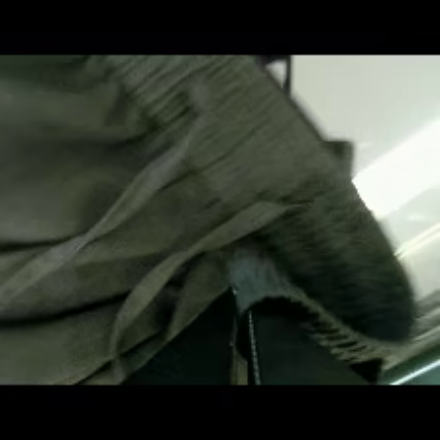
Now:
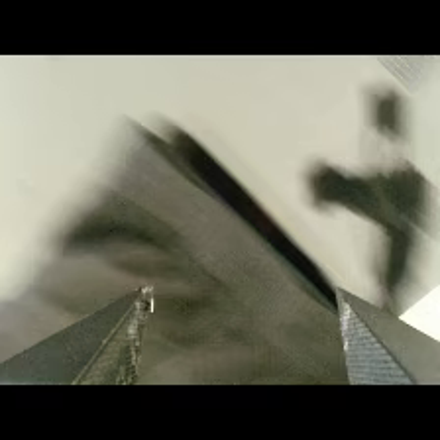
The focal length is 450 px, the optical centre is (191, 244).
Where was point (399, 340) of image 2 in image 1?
on the gripper
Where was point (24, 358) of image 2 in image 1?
on the gripper
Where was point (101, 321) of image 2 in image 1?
on the gripper
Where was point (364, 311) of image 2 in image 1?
on the gripper
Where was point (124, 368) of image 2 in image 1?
on the gripper
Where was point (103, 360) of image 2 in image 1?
on the gripper
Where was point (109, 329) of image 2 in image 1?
on the gripper
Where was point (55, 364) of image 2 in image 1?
on the gripper
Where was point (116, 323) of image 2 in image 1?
on the gripper
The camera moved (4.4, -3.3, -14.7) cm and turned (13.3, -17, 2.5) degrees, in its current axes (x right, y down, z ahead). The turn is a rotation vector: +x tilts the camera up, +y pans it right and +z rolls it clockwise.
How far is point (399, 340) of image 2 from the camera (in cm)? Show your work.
In image 1: it moves with the camera, so can't triangulate
Depth: about 12.0 cm
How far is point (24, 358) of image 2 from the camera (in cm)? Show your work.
In image 1: it moves with the camera, so can't triangulate
Depth: about 11.1 cm
